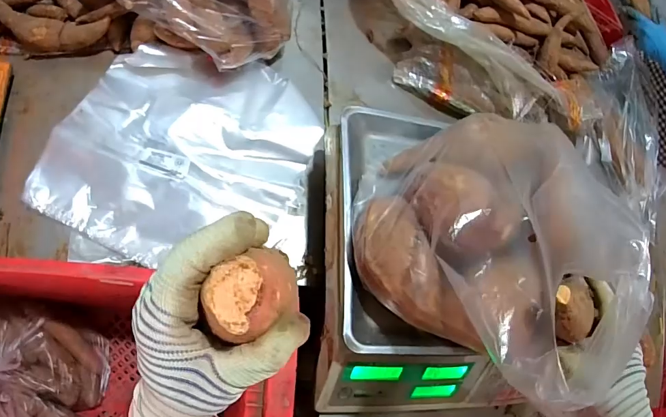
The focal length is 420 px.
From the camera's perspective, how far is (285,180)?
51.0 cm

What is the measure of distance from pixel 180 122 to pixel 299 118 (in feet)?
0.496

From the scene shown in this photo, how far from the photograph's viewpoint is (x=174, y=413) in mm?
208

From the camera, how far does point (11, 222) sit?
406 millimetres

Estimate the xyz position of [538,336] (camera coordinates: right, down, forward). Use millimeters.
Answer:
(134, 72, 234)

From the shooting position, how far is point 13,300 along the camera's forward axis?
1.742 ft

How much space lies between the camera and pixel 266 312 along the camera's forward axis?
0.623 feet

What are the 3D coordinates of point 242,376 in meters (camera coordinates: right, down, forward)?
(-0.045, 0.086, 0.200)

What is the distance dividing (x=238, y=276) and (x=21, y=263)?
0.346m

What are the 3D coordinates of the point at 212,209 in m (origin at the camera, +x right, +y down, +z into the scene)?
(-0.132, 0.000, 0.452)

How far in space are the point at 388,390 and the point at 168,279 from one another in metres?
0.325

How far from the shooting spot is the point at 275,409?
0.402 meters

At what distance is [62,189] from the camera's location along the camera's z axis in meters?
0.423

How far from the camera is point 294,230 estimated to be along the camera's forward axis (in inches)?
19.93

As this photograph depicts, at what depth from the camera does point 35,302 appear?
542mm
